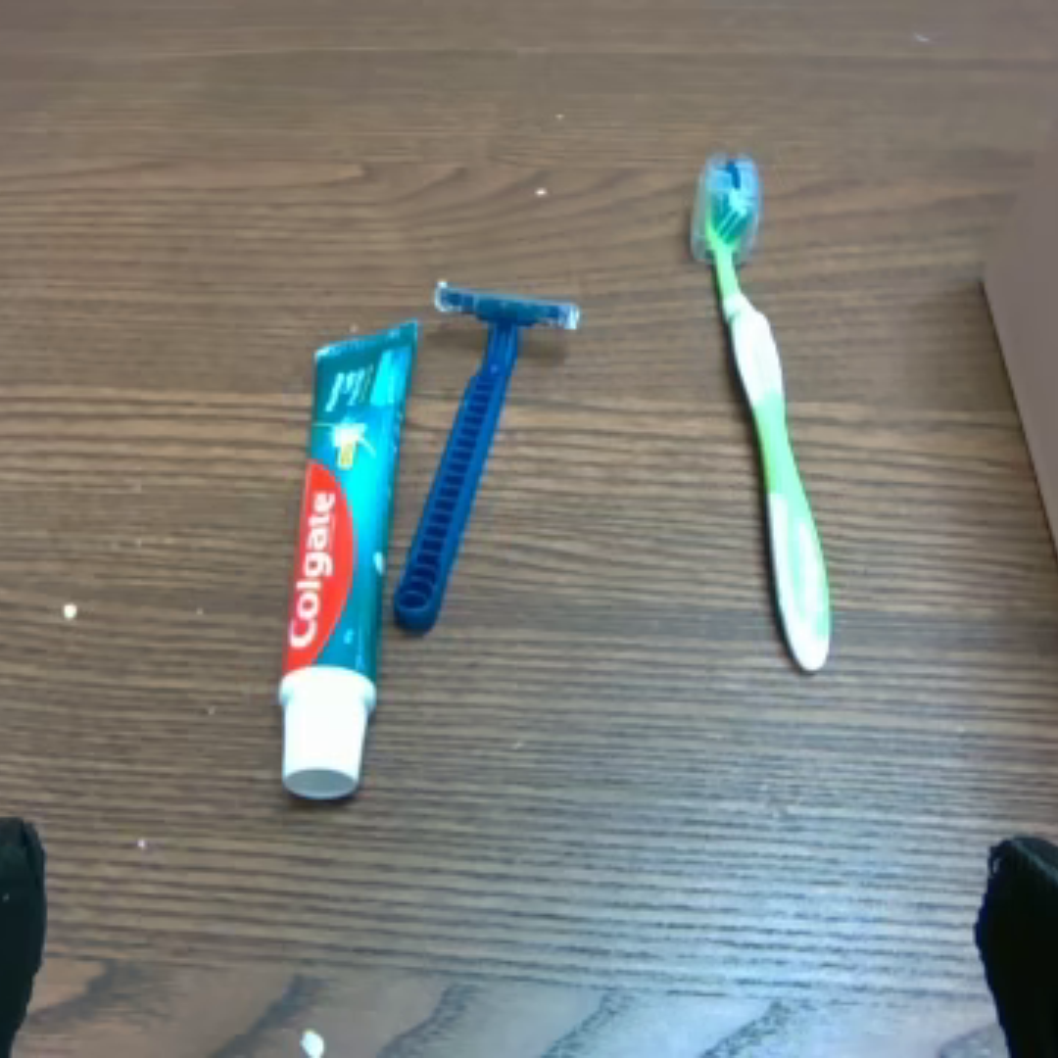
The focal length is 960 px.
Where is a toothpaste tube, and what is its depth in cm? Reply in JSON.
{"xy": [362, 365], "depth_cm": 26.9}
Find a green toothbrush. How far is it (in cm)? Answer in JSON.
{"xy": [730, 177], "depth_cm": 31.2}
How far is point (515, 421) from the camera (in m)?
0.276
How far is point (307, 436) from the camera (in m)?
0.272
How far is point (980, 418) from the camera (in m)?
0.277
